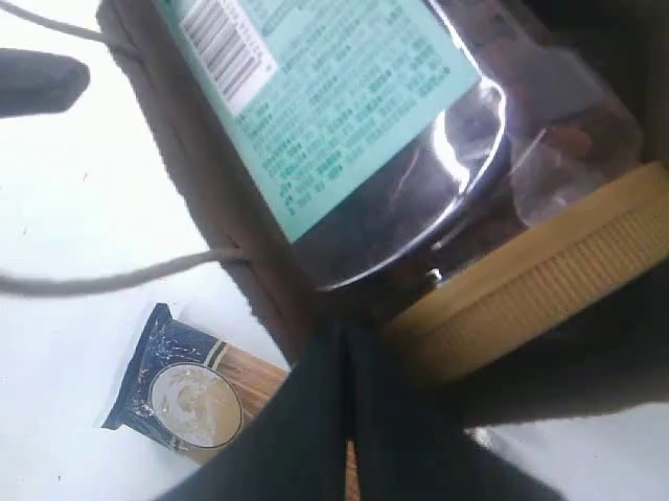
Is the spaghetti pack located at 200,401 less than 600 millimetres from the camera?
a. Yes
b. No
a.
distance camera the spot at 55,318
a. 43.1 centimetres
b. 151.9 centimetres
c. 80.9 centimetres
a.
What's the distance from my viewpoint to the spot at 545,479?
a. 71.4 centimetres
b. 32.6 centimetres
b.
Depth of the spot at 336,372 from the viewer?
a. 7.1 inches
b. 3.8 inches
b.
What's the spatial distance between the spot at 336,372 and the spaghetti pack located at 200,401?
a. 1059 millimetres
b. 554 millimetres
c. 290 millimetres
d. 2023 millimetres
c.
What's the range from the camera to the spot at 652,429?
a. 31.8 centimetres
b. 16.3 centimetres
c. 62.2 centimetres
a.
